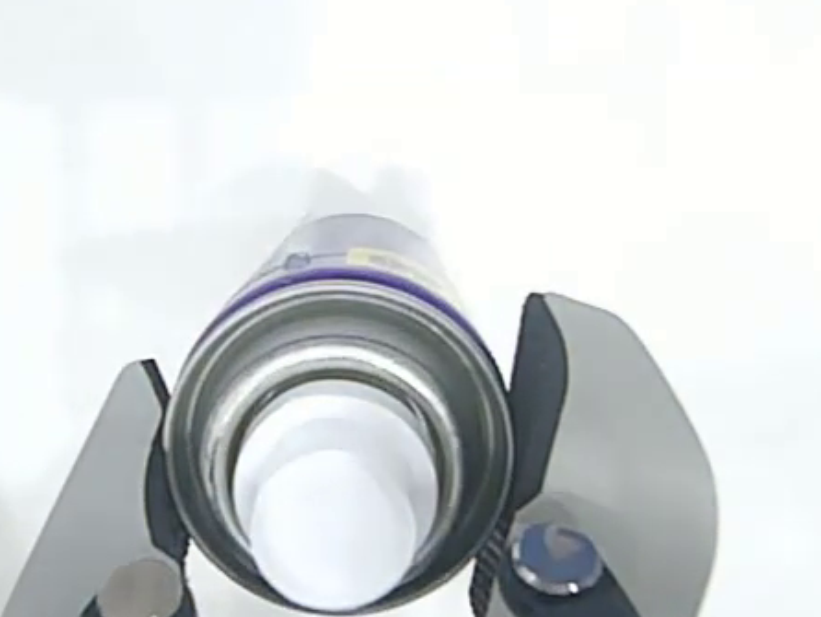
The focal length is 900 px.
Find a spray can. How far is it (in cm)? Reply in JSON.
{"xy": [339, 454], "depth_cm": 8.1}
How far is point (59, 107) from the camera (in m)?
0.188
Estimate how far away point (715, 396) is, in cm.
20.1
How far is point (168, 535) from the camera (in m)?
0.098
